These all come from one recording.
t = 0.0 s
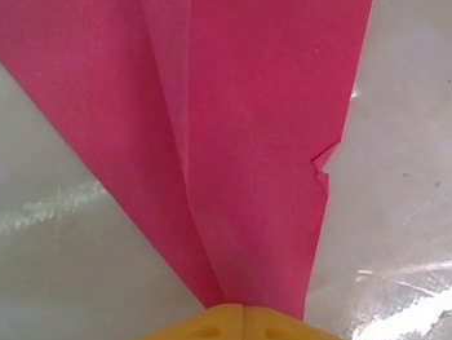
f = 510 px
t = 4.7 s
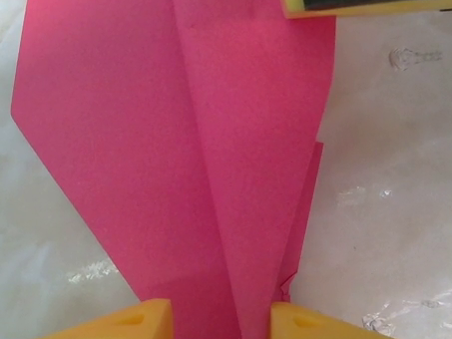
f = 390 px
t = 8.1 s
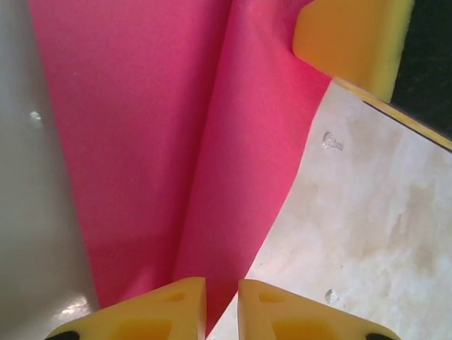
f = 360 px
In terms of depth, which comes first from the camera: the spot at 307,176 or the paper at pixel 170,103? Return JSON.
{"result": "paper at pixel 170,103"}
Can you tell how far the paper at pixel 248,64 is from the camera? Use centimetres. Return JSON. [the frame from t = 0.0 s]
{"result_cm": 10.1}
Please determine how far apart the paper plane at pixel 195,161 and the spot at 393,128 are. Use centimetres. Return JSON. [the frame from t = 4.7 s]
{"result_cm": 5.9}
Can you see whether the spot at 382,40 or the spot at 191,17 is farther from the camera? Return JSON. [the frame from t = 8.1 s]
{"result": "spot at 191,17"}
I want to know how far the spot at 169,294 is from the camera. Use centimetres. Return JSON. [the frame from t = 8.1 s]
{"result_cm": 8.0}
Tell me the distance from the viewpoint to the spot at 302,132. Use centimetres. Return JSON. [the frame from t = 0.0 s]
{"result_cm": 10.2}
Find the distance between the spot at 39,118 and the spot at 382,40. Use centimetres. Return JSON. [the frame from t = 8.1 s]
{"result_cm": 8.0}
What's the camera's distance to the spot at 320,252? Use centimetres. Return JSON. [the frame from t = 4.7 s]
{"result_cm": 11.5}
